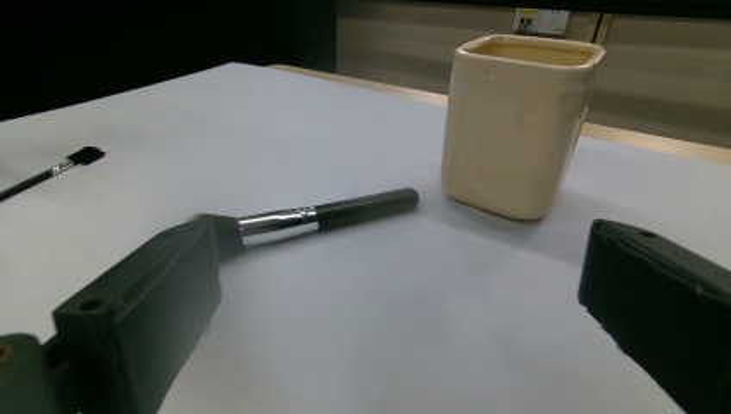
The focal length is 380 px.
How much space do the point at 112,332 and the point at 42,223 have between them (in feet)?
0.985

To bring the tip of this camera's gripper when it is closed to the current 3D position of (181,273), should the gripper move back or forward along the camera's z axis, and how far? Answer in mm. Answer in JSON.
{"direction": "back", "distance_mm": 41}

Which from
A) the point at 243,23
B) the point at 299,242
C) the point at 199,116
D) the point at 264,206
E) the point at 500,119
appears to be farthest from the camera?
the point at 243,23

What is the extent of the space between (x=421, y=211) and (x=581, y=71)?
133mm

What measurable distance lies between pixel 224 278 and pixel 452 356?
0.451ft

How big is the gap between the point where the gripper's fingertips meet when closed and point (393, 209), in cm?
15.9

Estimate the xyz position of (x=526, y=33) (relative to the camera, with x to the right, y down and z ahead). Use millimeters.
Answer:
(574, -611, 1319)

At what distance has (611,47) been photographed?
4.027 ft

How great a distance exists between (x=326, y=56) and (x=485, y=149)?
130.2 cm

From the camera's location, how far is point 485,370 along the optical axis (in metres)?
0.173

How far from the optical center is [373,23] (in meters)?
1.648

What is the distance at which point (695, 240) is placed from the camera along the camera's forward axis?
24.5 cm

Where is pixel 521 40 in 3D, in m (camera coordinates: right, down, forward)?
(0.115, -0.122, 0.274)

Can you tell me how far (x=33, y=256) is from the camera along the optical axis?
0.245m

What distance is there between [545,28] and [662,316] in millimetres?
1480

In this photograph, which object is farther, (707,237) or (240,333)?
(707,237)

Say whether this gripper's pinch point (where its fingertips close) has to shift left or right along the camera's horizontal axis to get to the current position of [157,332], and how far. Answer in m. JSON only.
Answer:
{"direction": "left", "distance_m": 0.044}

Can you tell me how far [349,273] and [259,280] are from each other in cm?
5.4

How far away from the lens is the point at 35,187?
31.9 centimetres

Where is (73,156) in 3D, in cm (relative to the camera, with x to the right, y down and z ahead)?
(-28.7, -4.9, 36.6)

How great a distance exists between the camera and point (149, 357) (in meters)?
0.061

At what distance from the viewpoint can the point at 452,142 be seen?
0.864 ft

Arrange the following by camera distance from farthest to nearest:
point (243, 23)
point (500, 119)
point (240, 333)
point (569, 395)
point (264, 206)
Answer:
point (243, 23), point (264, 206), point (500, 119), point (240, 333), point (569, 395)

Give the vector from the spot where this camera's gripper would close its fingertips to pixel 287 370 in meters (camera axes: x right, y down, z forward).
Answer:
(-0.045, 0.070, 0.063)

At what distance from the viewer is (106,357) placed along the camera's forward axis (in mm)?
54

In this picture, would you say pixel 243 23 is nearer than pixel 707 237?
No

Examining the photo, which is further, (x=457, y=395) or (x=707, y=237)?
(x=707, y=237)
